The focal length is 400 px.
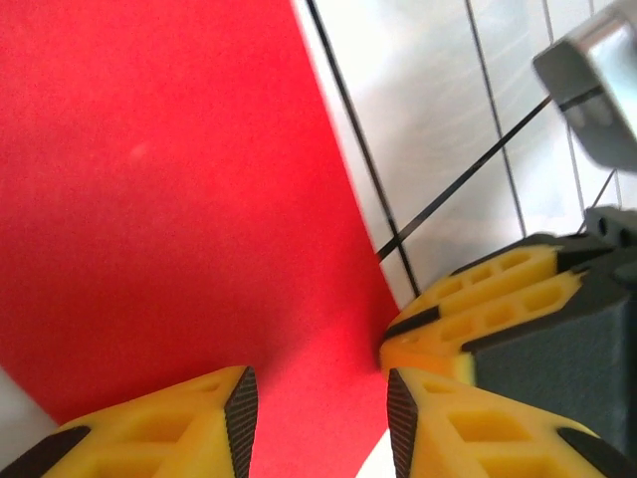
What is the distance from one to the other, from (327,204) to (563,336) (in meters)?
0.071

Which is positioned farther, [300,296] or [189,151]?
[300,296]

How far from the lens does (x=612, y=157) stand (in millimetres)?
111

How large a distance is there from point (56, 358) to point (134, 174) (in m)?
0.040

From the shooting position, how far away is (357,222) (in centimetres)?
13.2

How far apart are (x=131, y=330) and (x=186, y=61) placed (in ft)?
0.209

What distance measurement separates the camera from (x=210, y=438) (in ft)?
0.201

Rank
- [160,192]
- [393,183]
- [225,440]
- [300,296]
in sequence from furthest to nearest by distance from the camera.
[393,183]
[300,296]
[160,192]
[225,440]

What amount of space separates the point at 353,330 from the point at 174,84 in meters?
0.090

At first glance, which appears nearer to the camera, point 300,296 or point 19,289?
point 19,289

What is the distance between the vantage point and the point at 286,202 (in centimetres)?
11.3

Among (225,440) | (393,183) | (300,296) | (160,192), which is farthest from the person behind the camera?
(393,183)

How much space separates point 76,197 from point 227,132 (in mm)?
39

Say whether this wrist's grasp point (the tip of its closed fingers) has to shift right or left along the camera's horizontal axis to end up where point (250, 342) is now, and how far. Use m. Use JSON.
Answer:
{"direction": "left", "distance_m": 0.019}

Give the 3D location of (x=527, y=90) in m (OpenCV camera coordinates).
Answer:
(0.120, -0.086, 0.223)

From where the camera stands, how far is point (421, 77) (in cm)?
15.6

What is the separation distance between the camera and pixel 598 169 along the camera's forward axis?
1.031ft

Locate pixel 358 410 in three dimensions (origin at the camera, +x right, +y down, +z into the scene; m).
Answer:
(0.014, 0.057, 0.133)

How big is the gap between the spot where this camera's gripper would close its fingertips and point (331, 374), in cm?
3.2

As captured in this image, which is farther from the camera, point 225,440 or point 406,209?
point 406,209

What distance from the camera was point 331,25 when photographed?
12.5 cm

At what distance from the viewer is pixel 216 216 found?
9.9 cm

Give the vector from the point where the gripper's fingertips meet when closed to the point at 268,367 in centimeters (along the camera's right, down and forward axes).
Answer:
(-1.5, 0.1, 1.5)

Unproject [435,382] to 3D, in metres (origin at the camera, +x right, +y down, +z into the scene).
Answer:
(0.024, 0.029, 0.080)

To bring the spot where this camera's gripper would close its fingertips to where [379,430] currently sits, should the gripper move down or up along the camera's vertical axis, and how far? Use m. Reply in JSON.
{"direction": "down", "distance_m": 0.033}

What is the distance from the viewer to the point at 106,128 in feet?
0.271

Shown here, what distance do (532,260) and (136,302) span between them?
0.118 m
